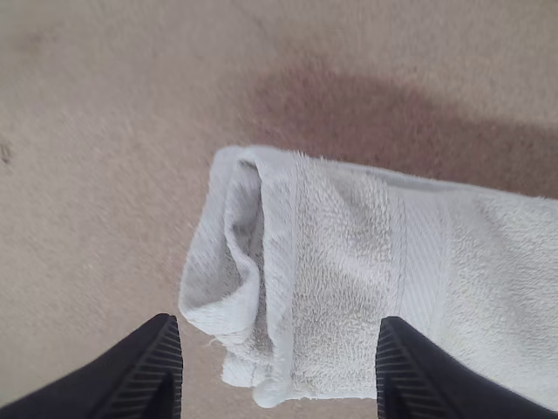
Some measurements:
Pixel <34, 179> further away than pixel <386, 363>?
yes
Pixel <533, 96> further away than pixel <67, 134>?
no
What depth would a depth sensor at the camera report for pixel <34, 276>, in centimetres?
25.1cm
